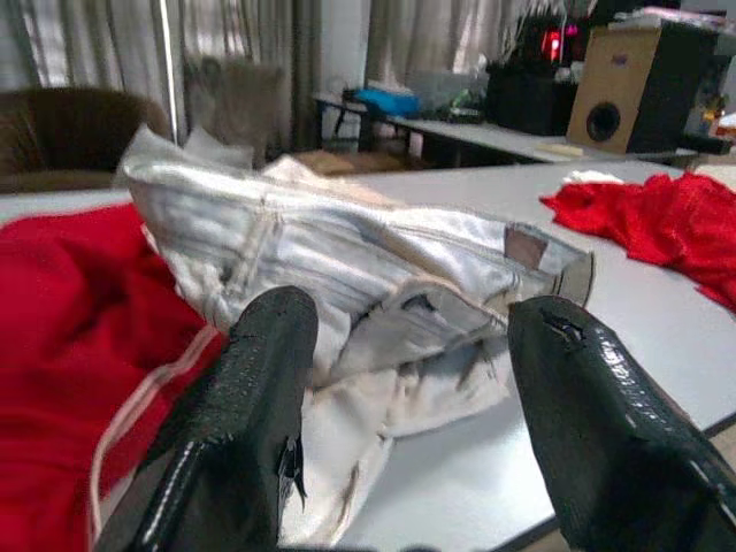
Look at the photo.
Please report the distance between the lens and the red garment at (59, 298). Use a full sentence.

Relative to the camera, the red garment at (59, 298) sits at a depth of 11.5 inches.

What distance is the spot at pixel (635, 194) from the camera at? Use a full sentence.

From the lens, the spot at pixel (635, 194) is about 27.8 inches away.

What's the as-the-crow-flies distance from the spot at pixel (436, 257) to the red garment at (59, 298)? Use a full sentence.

Measured in 3D, the distance from the spot at pixel (436, 257) to the red garment at (59, 298) is 9.3 inches.

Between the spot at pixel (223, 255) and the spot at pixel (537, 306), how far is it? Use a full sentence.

distance from the spot at pixel (537, 306) to the spot at pixel (223, 255) is roughly 8.2 inches

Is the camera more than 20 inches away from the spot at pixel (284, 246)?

no

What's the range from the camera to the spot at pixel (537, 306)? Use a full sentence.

The spot at pixel (537, 306) appears at a camera distance of 3.6 inches.

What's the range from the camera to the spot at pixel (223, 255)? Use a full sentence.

In this image, the depth of the spot at pixel (223, 255) is roughly 10.4 inches.

